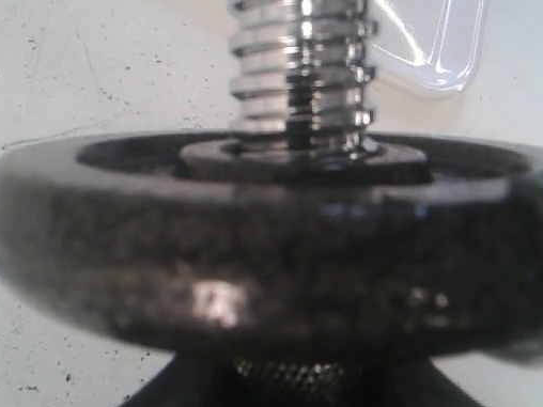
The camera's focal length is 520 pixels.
What distance separates the point at (536, 115) from the camera? Answer: about 27 centimeters
distance from camera to the point at (300, 30)? Answer: about 8 centimeters
Would you say the point at (188, 373) or the point at (168, 0) is farther from the camera? Answer: the point at (168, 0)
Could you estimate how far the point at (511, 102) is from the camera? Answer: about 27 centimeters
